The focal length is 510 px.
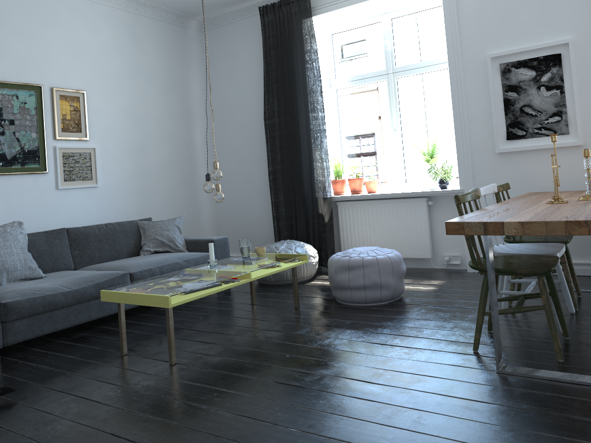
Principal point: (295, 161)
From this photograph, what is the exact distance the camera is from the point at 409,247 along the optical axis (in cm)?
505

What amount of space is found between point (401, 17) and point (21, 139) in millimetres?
3993

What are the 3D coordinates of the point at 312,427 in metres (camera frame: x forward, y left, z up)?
(1.99, -0.07, -1.04)

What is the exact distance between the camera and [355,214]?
212 inches

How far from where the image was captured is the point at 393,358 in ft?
8.73

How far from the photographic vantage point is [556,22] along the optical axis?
4.29 metres

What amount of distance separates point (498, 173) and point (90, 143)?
392 cm

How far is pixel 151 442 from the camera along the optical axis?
1.97 metres

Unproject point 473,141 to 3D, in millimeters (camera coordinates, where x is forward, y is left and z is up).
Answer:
(4675, -1638, 178)

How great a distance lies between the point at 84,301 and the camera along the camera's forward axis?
363cm

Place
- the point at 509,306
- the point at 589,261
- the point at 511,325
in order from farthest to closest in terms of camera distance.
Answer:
the point at 589,261, the point at 509,306, the point at 511,325

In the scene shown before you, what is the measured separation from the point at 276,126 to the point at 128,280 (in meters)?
2.48

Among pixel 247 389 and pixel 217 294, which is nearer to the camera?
pixel 247 389

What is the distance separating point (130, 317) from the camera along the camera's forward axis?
3997mm

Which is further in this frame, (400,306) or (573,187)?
(573,187)

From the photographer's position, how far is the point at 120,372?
2.76 m

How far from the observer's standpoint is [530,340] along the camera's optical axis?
2.76 m

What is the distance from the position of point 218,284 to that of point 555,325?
73.6 inches

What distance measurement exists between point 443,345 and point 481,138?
2.38 m

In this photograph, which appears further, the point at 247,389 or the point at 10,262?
the point at 10,262

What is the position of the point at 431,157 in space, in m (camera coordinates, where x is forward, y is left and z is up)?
(5.19, -1.39, 0.03)

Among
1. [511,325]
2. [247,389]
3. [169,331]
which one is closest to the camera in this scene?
[247,389]

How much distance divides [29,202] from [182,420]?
314 centimetres
